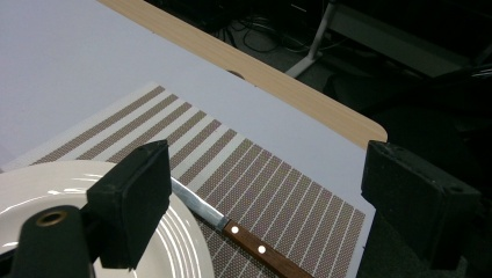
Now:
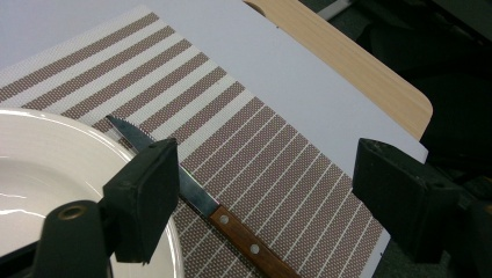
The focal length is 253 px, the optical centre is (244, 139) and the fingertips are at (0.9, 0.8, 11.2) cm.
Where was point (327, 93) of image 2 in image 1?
[301, 129]
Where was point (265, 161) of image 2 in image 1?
[260, 185]
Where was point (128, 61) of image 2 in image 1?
[145, 123]
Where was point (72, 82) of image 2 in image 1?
[105, 142]
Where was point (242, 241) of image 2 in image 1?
[251, 244]
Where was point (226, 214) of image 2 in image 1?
[236, 226]
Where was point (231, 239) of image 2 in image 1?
[242, 244]
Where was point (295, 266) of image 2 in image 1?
[296, 263]
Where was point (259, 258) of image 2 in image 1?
[266, 256]
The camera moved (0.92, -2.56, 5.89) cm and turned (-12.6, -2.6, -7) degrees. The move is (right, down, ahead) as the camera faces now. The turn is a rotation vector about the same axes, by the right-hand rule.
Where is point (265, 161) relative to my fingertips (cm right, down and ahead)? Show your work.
Match in image 1: (260, 185)
Lens distortion: small
Corrected for the turn = (260, 185) rotated by (12.6, 2.6, 7) degrees = (269, 131)
Shift in y = 131 − 161 = -30 px
Pixels from centre = 131 − 139 = -8 px
Depth = (focal length × move down − pixels from centre × move ahead) ÷ shift = (253 × (-2.56) − (-8) × 5.89) ÷ (-30) = (-647.68 − (-47.12)) ÷ (-30) = -600.56 ÷ (-30) = 20.0 cm
Right of the camera = (x − centre x) × depth ÷ focal length = (265 − 244) × 20.0 ÷ 253 = 1.7 cm
Down from the camera = (y − centre y) × depth ÷ focal length = (161 − 139) × 20.0 ÷ 253 = 1.7 cm
From the fingertips = (right, down, depth) − fingertips = (1.7, 1.7, 20.0) − (0.9, 0.8, 11.2) = (0.8, 0.9, 8.8) cm
Would the fingertips close on that exact spot? no
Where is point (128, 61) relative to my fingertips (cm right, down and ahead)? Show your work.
Match in image 1: (145, 123)
Lens distortion: small
Corrected for the turn = (145, 123) rotated by (12.6, 2.6, 7) degrees = (160, 54)
Shift in x = 160 − 128 = 32 px
Pixels from centre = 160 − 244 = -84 px
Depth = (focal length × move right − pixels from centre × move ahead) ÷ shift = (253 × 0.92 − (-84) × 5.89) ÷ 32 = (232.76 − (-494.76)) ÷ 32 = 727.52 ÷ 32 = 22.7 cm
Right of the camera ≈ -10.6 cm
Down from the camera ≈ -7.1 cm
From the fingertips = (right, down, depth) − fingertips = (-10.6, -7.1, 22.7) − (0.9, 0.8, 11.2) = (-11.5, -7.9, 11.5) cm
Would the fingertips close on that exact spot? no
